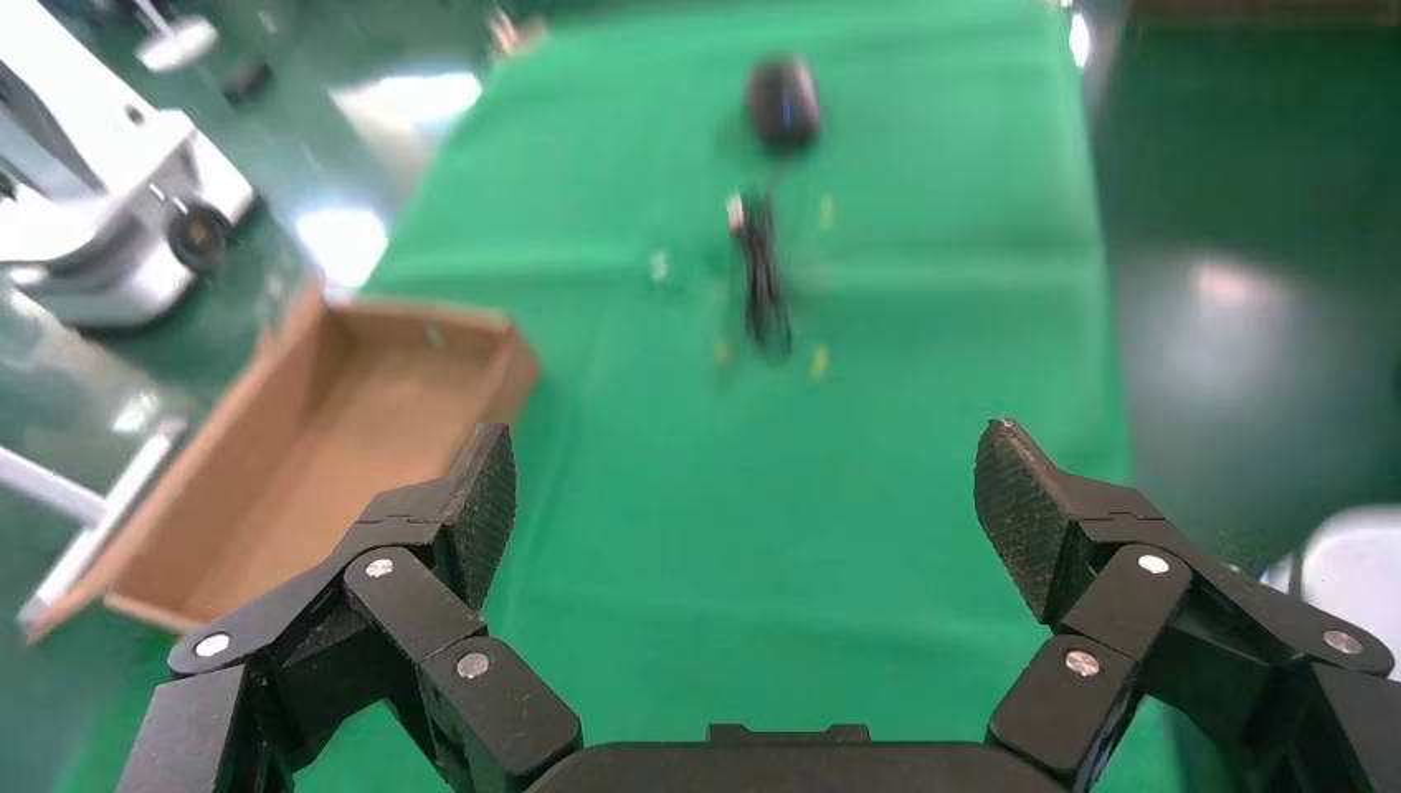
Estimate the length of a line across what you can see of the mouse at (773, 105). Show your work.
Physical size: about 6.0 cm
Edges: (749, 110), (817, 98)
Apparent size = sqrt((817 - 749)^2 + (110 - 98)^2) = 69 px
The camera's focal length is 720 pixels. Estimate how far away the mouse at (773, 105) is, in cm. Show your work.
Depth = focal length * physical size / apparent size = 720 * 6.0 / 69 = 62.6 cm
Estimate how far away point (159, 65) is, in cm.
290.1
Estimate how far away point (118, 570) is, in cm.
44.3
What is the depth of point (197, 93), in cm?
268.0
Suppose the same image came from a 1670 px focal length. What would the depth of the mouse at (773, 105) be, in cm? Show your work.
Depth = focal length * physical size / apparent size = 1670 * 6.0 / 69 = 145.2 cm
